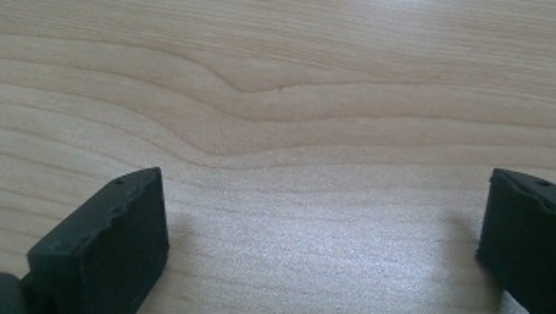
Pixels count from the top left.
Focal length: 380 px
How far is pixel (39, 183) from me, looking through this camera? No need to be exact.
=> 4 inches
distance camera pixel (292, 311)
No need to be exact.
=> 4 inches
Find the depth of pixel (9, 74). No need to be exact.
=> 5 inches
Can you estimate how far pixel (206, 260) is from pixel (493, 27)? No need to be exact.
=> 5 inches
please estimate depth for pixel (206, 260)
No need to be exact.
=> 4 inches
Relative to the camera, is pixel (407, 151) farther off than pixel (493, 27)?
=> No
